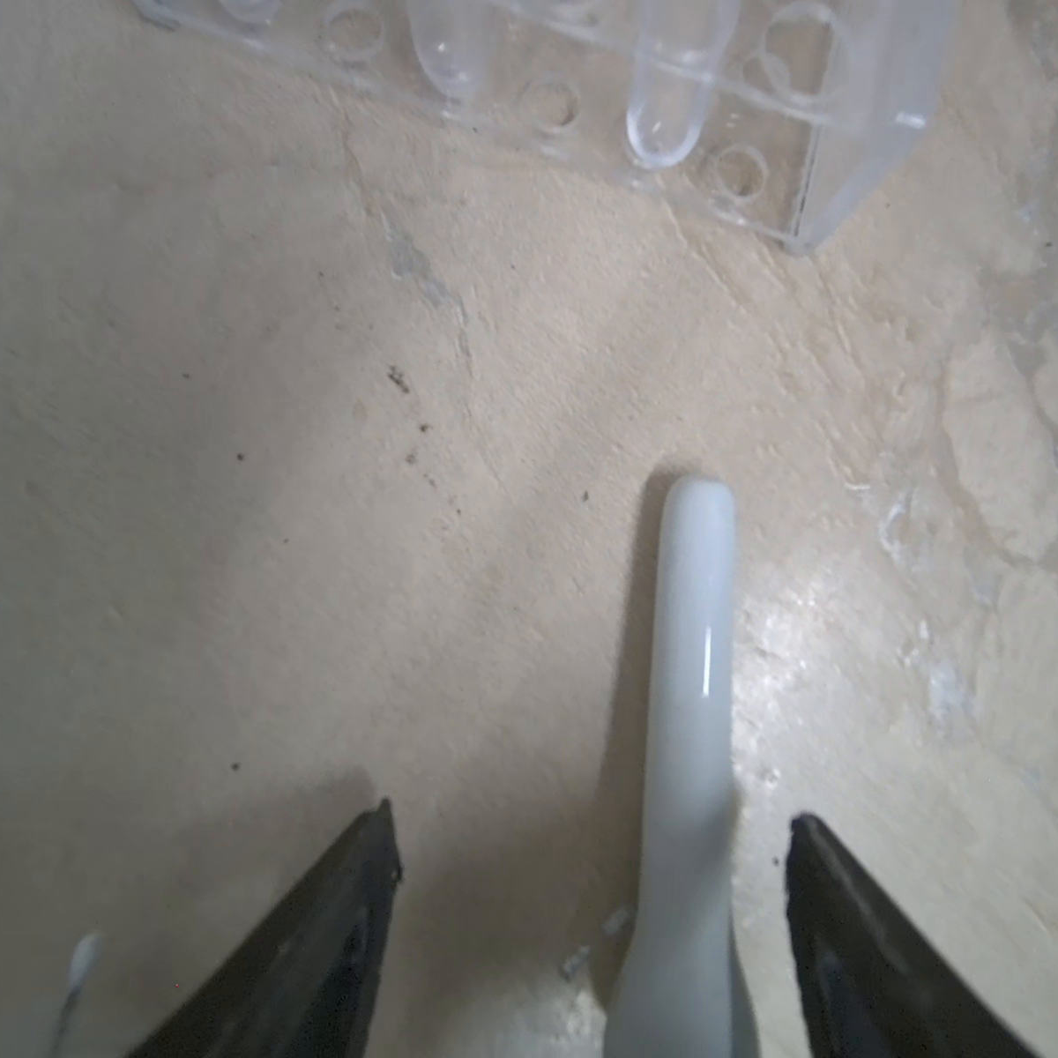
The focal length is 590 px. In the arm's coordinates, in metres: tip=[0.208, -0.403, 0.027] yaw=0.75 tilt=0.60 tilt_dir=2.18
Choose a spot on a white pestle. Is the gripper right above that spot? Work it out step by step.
White pestle: pixel (692, 715)
Spot straight below the gripper: (578, 819)
Offset right in the picture ≈ 0.018 m
Offset up in the picture ≈ 0.019 m
Picture right, in the arm's axes = (cos(yaw), sin(yaw)) = (cos(0.75), sin(0.75)) = (0.732, 0.682)
Picture up, in the arm's axes = (-sin(yaw), cos(yaw)) = (-0.682, 0.732)
Move = offset right × picture right + offset up × picture up = 0.018 × (0.732, 0.682) + 0.019 × (-0.682, 0.732) = (0.000, 0.026) m
New position = tip + move = (0.208, -0.403) + (0.000, 0.026) = (0.208, -0.377) m
Length of the move = √(0.000² + 0.026²) = 0.026 m
Lined up (within 0.02 m)? 0.026 ≥ 0.02, so no
